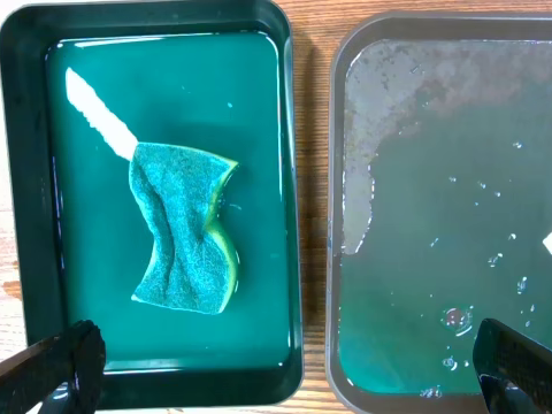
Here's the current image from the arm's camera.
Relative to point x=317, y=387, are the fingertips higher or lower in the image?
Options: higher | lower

higher

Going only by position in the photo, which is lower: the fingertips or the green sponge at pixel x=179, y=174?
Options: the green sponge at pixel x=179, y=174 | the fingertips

the fingertips

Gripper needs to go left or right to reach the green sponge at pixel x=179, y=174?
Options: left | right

left

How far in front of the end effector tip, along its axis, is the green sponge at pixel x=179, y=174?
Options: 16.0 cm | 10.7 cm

16.0 cm

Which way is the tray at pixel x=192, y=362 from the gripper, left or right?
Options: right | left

left

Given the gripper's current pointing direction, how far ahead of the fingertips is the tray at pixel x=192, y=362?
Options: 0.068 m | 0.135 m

0.135 m

